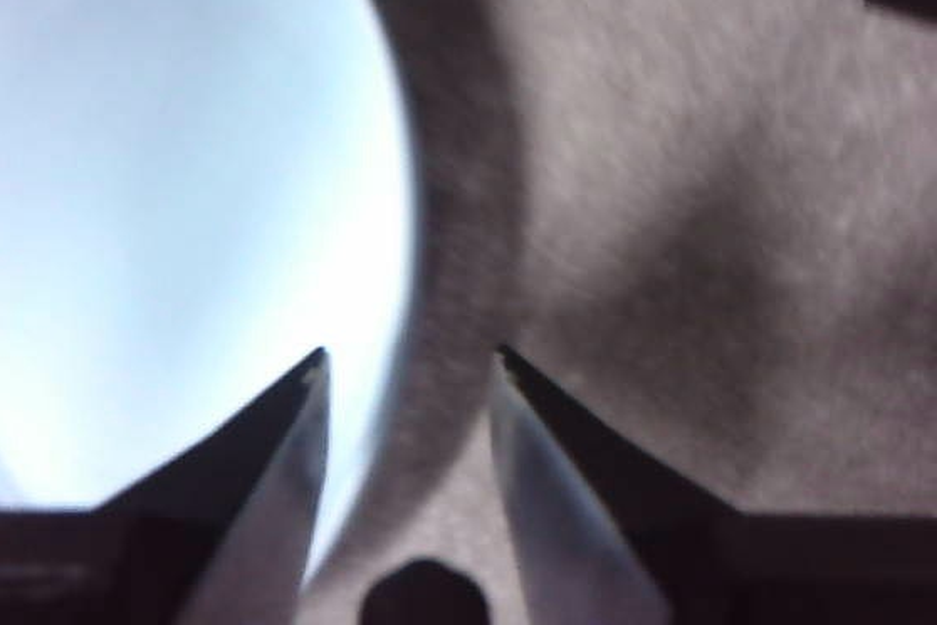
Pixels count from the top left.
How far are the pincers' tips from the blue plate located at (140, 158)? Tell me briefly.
It's 0.095 meters.

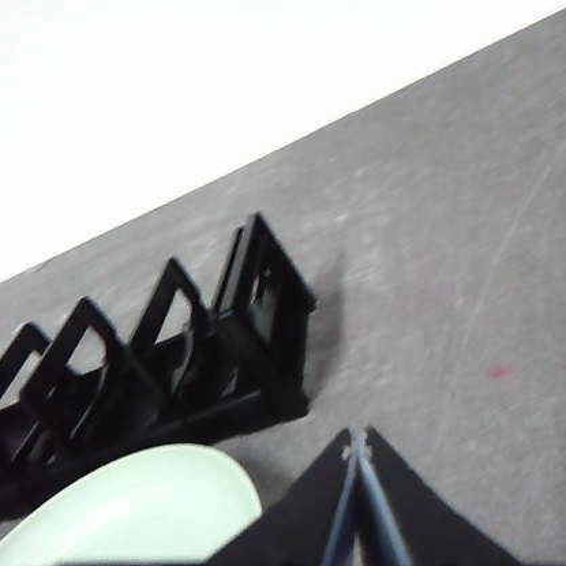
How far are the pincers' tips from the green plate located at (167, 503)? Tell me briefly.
It's 0.239 meters.

